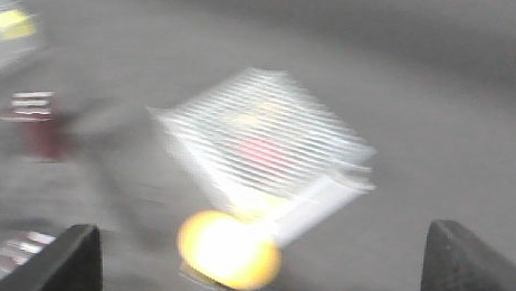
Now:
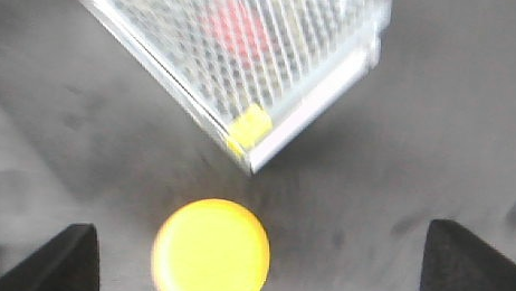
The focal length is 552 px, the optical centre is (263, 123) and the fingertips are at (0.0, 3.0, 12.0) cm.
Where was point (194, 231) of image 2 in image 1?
[218, 233]
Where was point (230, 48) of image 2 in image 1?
[257, 162]
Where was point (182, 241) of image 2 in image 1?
[208, 237]
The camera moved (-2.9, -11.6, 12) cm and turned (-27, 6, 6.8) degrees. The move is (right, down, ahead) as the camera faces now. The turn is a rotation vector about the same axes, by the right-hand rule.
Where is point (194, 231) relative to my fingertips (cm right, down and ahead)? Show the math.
Same point in image 1: (218, 233)
Lens distortion: small
With the camera's turn undone = (218, 233) rotated by (27, -6, -6.8) degrees = (155, -24)
Shift in y = -24 - 231 = -255 px
Pixels from centre = -24 - 123 = -147 px
Depth = (focal length × move down - pixels from centre × move ahead) / shift = (552 × (-11.6) - (-147) × 12) / (-255) = (-6403.2 - (-1764)) / (-255) = -4639.2 / (-255) = 18.2 cm
Right of the camera = (x - centre x) × depth / focal length = (194 - 263) × 18.2 / 552 = -2.3 cm
Down from the camera = (y - centre y) × depth / focal length = (231 - 123) × 18.2 / 552 = 3.6 cm
From the fingertips = (right, down, depth) - fingertips = (-2.3, 3.6, 18.2) - (0.0, 3.0, 12.0) = (-2.3, 0.6, 6.2) cm
Is that point where the fingertips would close? no
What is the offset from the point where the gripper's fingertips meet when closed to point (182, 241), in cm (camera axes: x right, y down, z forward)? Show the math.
Same point in image 1: (208, 237)
Lens distortion: small
With the camera's turn undone = (208, 237) rotated by (27, -6, -6.8) degrees = (145, -19)
Shift in y = -19 - 241 = -260 px
Pixels from centre = -19 - 123 = -142 px
Depth = (focal length × move down - pixels from centre × move ahead) / shift = (552 × (-11.6) - (-142) × 12) / (-260) = (-6403.2 - (-1704)) / (-260) = -4699.2 / (-260) = 18.1 cm
Right of the camera = (x - centre x) × depth / focal length = (182 - 263) × 18.1 / 552 = -2.7 cm
Down from the camera = (y - centre y) × depth / focal length = (241 - 123) × 18.1 / 552 = 3.9 cm
From the fingertips = (right, down, depth) - fingertips = (-2.7, 3.9, 18.1) - (0.0, 3.0, 12.0) = (-2.7, 0.9, 6.1) cm
Is that point where the fingertips would close? no
